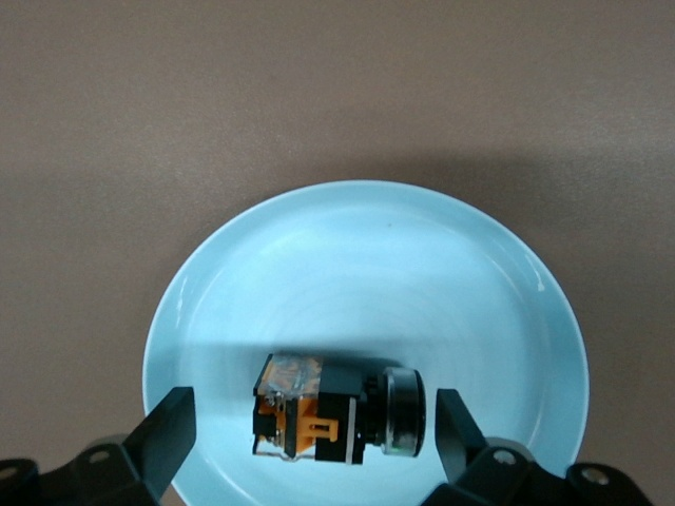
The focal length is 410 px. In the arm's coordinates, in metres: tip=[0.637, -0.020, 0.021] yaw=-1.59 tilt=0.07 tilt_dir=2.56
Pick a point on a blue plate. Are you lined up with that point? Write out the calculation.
Blue plate: pixel (368, 242)
Going straight down, the gripper lands at: (315, 412)
Offset right in the image ≈ 0.022 m
Offset up in the image ≈ 0.066 m
Image right, in the arm's axes = (cos(yaw), sin(yaw)) = (cos(-1.59), sin(-1.59)) = (-0.019, -1.000)
Image up, in the arm's axes = (-sin(yaw), cos(yaw)) = (1.000, -0.019)
Move = offset right · image right + offset up · image up = 0.022 · (-0.019, -1.000) + 0.066 · (1.000, -0.019) = (0.066, -0.023) m
Goal = tip + move = (0.637, -0.020) + (0.066, -0.023) = (0.703, -0.043) m
Distance to move = √(0.066² + (-0.023)²) = 0.070 m
Lined up (within 0.02 m)? 0.070 ≥ 0.02, so no
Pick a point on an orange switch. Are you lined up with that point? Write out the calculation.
Orange switch: pixel (339, 409)
Going straight down, the gripper lands at: (315, 412)
Offset right in the image ≈ 0.010 m
Offset up in the image ≈ 0.006 m
Image right, in the arm's axes = (cos(yaw), sin(yaw)) = (cos(-1.59), sin(-1.59)) = (-0.019, -1.000)
Image up, in the arm's axes = (-sin(yaw), cos(yaw)) = (1.000, -0.019)
Move = offset right · image right + offset up · image up = 0.010 · (-0.019, -1.000) + 0.006 · (1.000, -0.019) = (0.006, -0.010) m
Goal = tip + move = (0.637, -0.020) + (0.006, -0.010) = (0.643, -0.030) m
Distance to move = √(0.006² + (-0.010)²) = 0.012 m
Lined up (within 0.02 m)? 0.012 < 0.02, so yes
